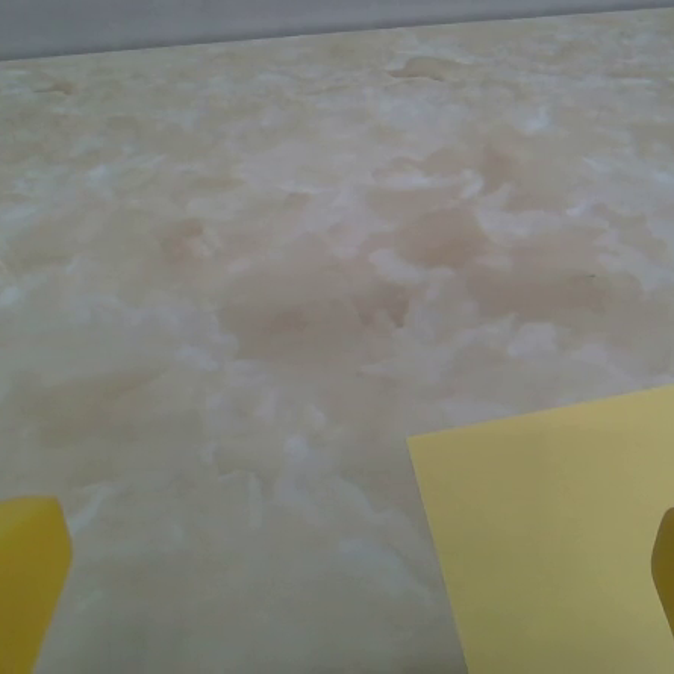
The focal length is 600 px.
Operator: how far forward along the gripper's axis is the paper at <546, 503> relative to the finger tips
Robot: 61 mm
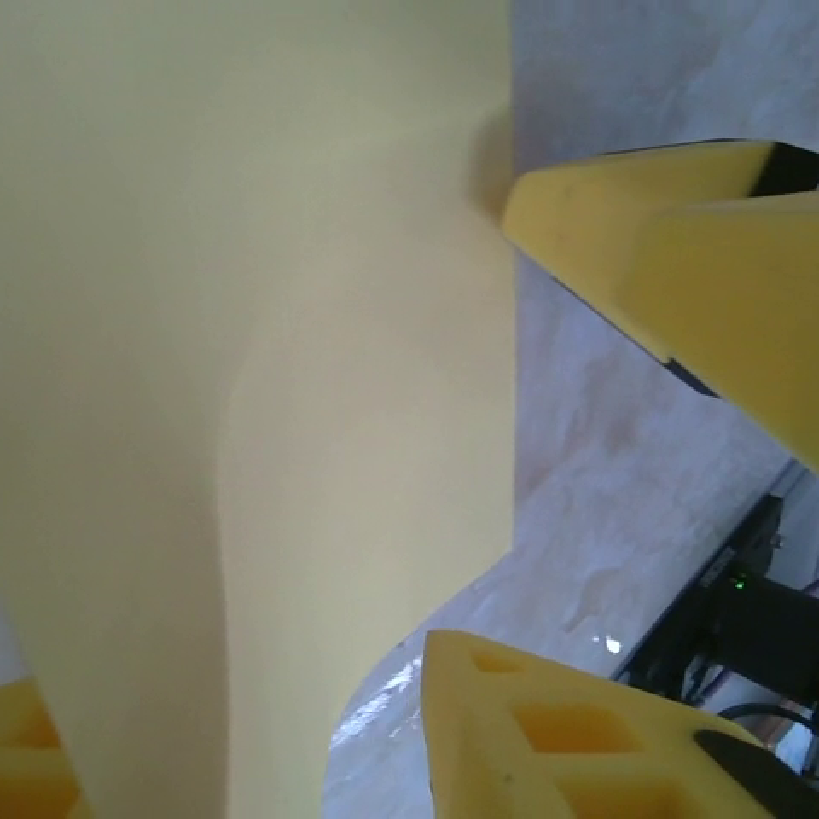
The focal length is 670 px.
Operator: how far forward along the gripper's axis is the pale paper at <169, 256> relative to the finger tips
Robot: 53 mm
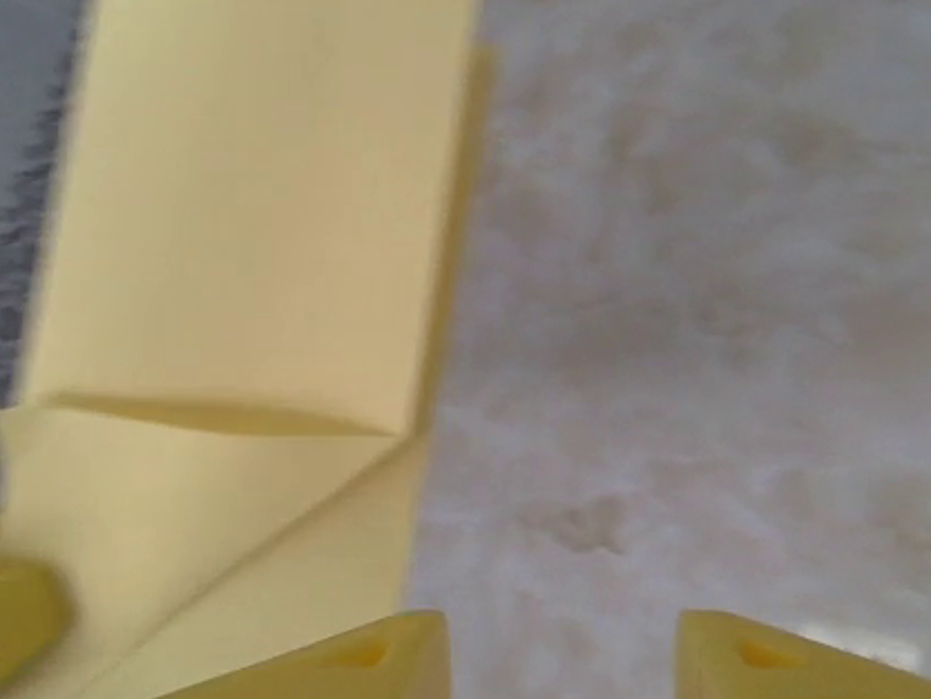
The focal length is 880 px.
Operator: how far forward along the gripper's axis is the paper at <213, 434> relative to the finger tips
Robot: 81 mm
